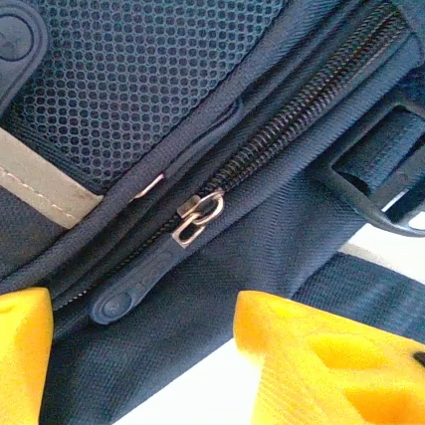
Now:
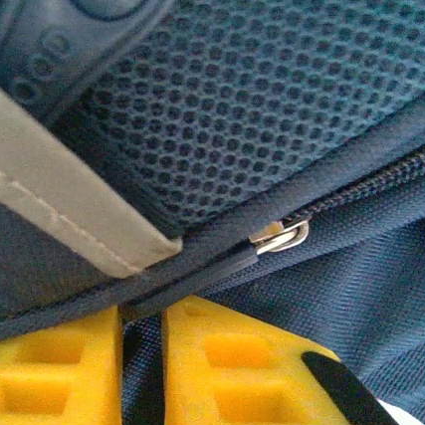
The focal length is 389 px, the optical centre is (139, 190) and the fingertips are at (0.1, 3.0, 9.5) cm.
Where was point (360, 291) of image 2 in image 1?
[278, 234]
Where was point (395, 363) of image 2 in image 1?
[316, 279]
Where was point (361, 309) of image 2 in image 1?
[281, 247]
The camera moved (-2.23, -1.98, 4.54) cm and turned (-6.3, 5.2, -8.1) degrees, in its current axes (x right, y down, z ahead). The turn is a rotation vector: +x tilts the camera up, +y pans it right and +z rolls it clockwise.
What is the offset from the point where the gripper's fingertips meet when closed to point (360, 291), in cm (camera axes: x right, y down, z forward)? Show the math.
Same point in image 1: (278, 234)
Lens distortion: small
Corrected for the turn = (278, 234) rotated by (6.3, -5.2, 8.1) degrees = (234, 207)
Parallax in x = 234 − 360 = -126 px
Pixels from centre = 234 − 139 = 95 px
Depth = (focal length × move right − pixels from centre × move ahead) ÷ parallax = (389 × (-2.23) − 95 × 4.54) ÷ (-126) = (-867.47 − 431.3) ÷ (-126) = -1298.77 ÷ (-126) = 10.3 cm
Right of the camera = (x − centre x) × depth ÷ focal length = (360 − 139) × 10.3 ÷ 389 = 5.9 cm
Down from the camera = (y − centre y) × depth ÷ focal length = (291 − 190) × 10.3 ÷ 389 = 2.7 cm
Offset = (right, down, depth) − fingertips = (5.9, 2.7, 10.3) − (0.1, 3.0, 9.5) = (5.8, -0.3, 0.8) cm
Would the fingertips close on that exact spot? no
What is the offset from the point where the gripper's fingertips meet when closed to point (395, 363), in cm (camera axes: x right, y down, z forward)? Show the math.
Same point in image 1: (316, 279)
Lens distortion: small
Corrected for the turn = (316, 279) rotated by (6.3, -5.2, 8.1) degrees = (261, 253)
Parallax in x = 261 − 395 = -134 px
Pixels from centre = 261 − 139 = 122 px
Depth = (focal length × move right − pixels from centre × move ahead) ÷ parallax = (389 × (-2.23) − 122 × 4.54) ÷ (-134) = (-867.47 − 553.88) ÷ (-134) = -1421.35 ÷ (-134) = 10.6 cm
Right of the camera ≈ 7.1 cm
Down from the camera ≈ 4.8 cm
Offset = (right, down, depth) − fingertips = (7.1, 4.8, 10.6) − (0.1, 3.0, 9.5) = (7.0, 1.8, 1.1) cm
Would the fingertips close on that exact spot? no
